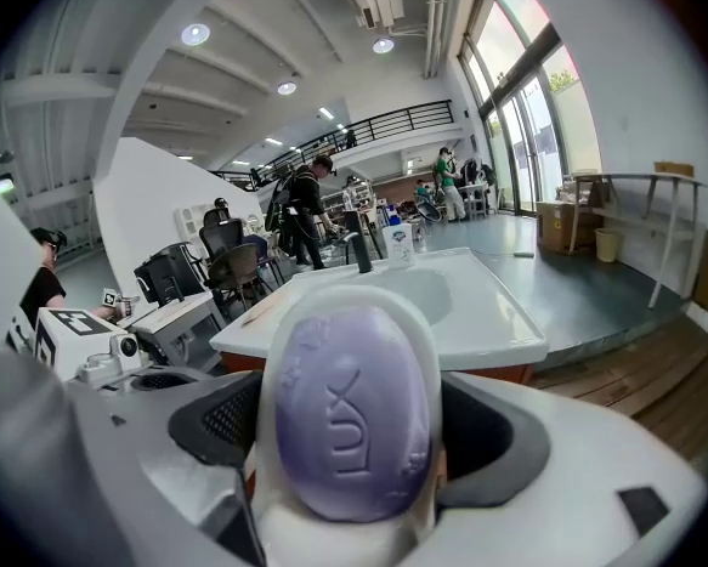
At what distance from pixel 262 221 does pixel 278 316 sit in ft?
18.289

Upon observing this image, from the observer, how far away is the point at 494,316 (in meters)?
0.213

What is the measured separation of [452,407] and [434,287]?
33.4cm

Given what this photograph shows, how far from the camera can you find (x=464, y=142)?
13.072 ft

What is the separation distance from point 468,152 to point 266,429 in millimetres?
6244

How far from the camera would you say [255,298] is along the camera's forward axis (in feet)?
6.398

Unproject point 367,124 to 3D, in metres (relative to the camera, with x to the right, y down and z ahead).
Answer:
(0.444, -4.979, 4.698)

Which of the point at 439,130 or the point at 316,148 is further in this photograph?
the point at 316,148

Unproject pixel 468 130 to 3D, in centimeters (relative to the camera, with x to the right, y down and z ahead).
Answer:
(298.8, -397.2, 352.5)

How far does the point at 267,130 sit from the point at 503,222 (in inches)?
293.49

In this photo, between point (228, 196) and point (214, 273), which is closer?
point (214, 273)

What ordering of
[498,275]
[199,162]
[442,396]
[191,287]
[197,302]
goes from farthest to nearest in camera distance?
1. [199,162]
2. [191,287]
3. [498,275]
4. [197,302]
5. [442,396]

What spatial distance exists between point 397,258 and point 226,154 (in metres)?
8.449

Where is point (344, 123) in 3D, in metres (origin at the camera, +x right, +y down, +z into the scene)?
(-0.310, -5.621, 5.240)

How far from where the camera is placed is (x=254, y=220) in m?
4.611

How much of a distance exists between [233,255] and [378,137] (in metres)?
5.798

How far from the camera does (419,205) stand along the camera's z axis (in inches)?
106.04

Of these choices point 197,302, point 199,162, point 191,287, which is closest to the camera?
point 197,302

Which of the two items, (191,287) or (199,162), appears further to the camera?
(199,162)

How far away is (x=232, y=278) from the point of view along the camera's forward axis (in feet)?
4.670

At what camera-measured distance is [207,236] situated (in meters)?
1.468

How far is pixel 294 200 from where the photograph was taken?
6.435ft

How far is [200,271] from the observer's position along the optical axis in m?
1.679
